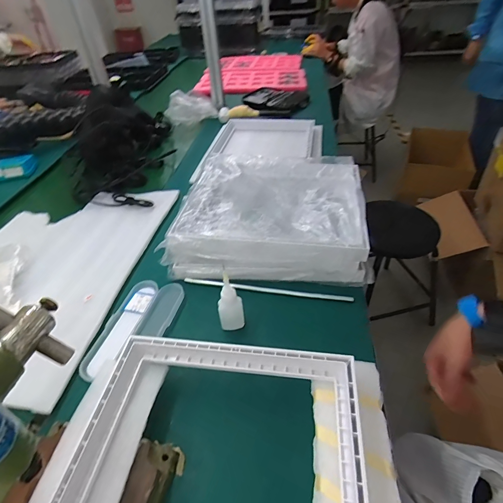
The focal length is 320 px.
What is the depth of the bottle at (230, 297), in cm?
45.2
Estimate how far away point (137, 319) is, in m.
0.478
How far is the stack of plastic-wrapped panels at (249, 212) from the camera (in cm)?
62.2
